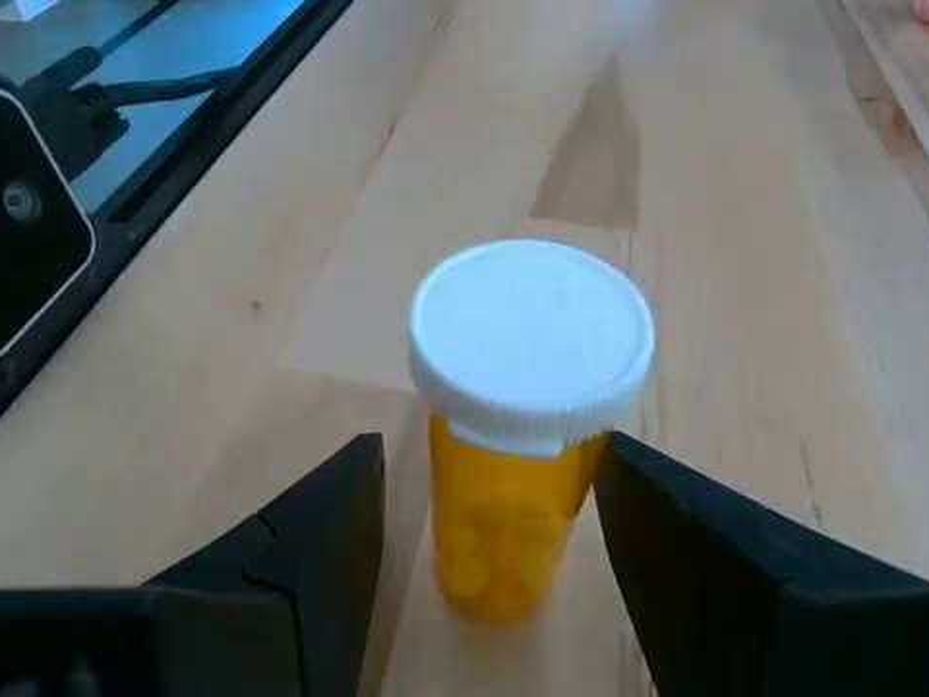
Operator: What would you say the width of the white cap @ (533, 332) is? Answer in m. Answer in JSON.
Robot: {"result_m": 0.025}
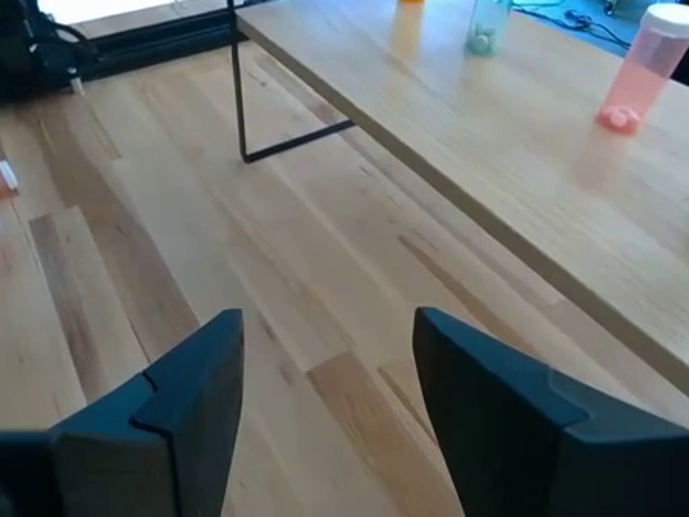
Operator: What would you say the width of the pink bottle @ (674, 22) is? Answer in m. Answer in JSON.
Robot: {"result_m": 0.024}
